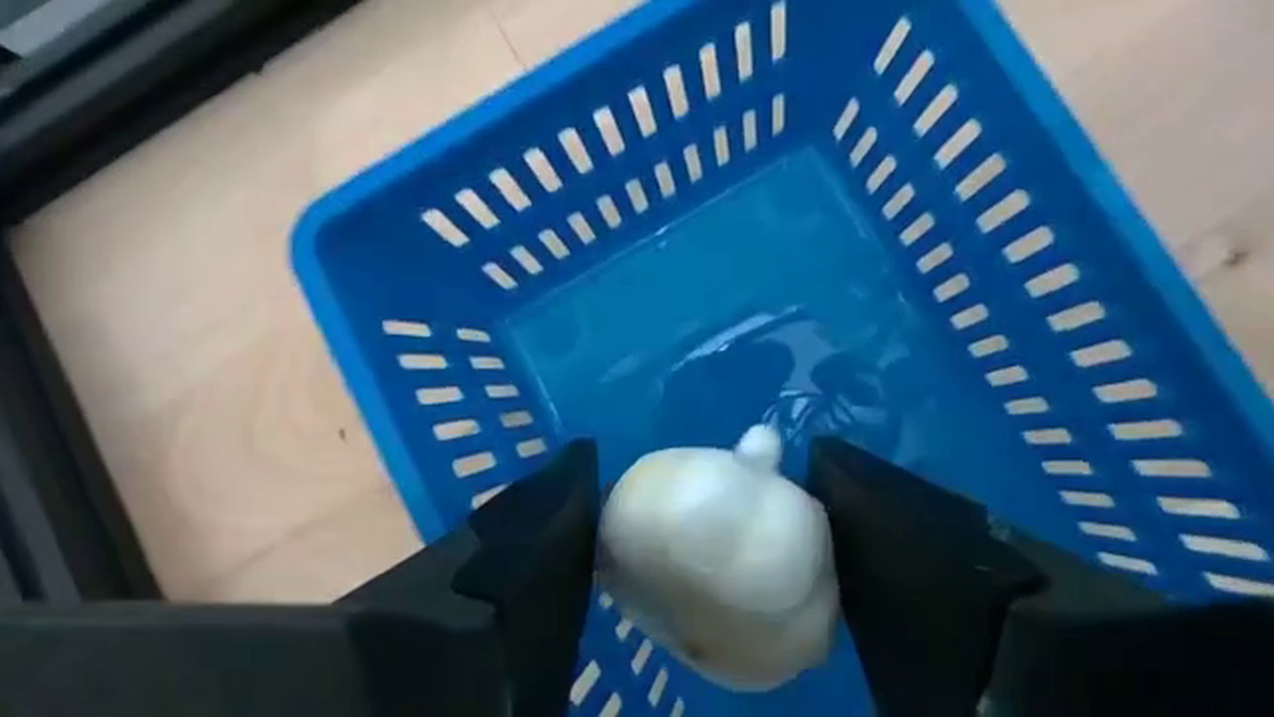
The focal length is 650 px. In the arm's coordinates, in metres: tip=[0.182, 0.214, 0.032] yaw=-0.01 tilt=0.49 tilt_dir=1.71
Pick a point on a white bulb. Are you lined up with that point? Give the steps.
White bulb: pixel (731, 568)
Spot straight below the gripper: (700, 470)
Error right in the image ≈ 0.003 m
Error up in the image ≈ -0.011 m
Image right, in the arm's axes = (cos(yaw), sin(yaw)) = (cos(-0.01), sin(-0.01)) = (1.000, -0.010)
Image up, in the arm's axes = (-sin(yaw), cos(yaw)) = (0.010, 1.000)
Move = error right × image right + error up × image up = 0.003 × (1.000, -0.010) + (-0.011) × (0.010, 1.000) = (0.003, -0.011) m
New position = tip + move = (0.182, 0.214) + (0.003, -0.011) = (0.185, 0.203) m
Length of the move = √(0.003² + (-0.011)²) = 0.011 m
Lined up (within 0.02 m)? 0.011 < 0.02, so yes
